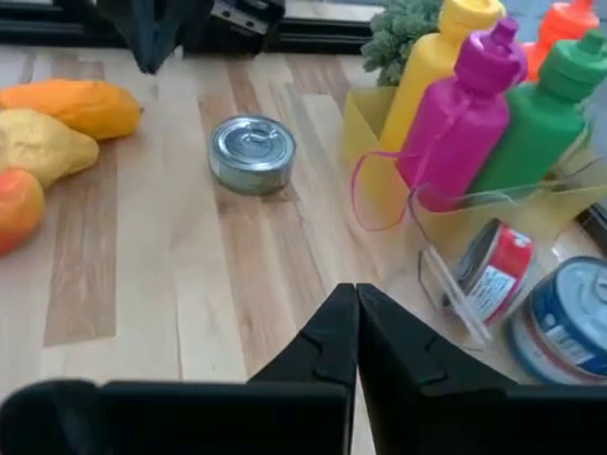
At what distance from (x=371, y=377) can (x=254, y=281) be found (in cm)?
26.9

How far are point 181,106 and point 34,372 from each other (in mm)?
316

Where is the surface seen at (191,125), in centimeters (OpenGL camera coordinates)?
(-12.5, 11.4, -46.4)

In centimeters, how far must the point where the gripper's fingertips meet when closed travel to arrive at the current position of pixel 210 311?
23.7

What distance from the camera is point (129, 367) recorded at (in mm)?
288

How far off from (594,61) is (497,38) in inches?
3.44

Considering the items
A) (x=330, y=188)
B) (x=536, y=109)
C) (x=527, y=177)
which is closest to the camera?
(x=536, y=109)

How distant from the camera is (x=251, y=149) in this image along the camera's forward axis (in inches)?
15.92

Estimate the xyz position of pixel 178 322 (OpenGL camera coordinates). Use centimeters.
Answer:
(-9.4, -7.2, -31.5)

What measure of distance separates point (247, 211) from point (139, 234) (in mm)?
98

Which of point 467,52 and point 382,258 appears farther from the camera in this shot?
point 382,258

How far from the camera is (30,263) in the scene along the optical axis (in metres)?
0.326

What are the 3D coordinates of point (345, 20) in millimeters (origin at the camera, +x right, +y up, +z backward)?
(69, 333, -661)

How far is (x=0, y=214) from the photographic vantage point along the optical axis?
30.1 centimetres

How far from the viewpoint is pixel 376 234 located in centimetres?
40.3

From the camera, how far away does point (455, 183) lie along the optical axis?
356mm

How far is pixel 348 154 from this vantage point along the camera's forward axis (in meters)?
0.460

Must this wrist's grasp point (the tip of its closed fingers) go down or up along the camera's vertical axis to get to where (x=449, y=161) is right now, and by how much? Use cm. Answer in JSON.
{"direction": "up", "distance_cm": 7.4}

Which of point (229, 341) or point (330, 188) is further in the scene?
point (330, 188)

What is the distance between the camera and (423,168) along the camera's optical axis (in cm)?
34.1

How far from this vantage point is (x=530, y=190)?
1.204ft

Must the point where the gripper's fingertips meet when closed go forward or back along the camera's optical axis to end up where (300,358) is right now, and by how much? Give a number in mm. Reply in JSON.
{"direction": "back", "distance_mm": 43}

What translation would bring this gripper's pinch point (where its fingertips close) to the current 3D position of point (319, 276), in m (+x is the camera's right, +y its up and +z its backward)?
(0.000, -0.024, -0.254)

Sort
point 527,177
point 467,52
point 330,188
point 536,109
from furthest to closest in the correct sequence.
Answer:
point 330,188, point 527,177, point 536,109, point 467,52

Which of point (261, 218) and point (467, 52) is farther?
point (261, 218)

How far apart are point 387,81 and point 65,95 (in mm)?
330
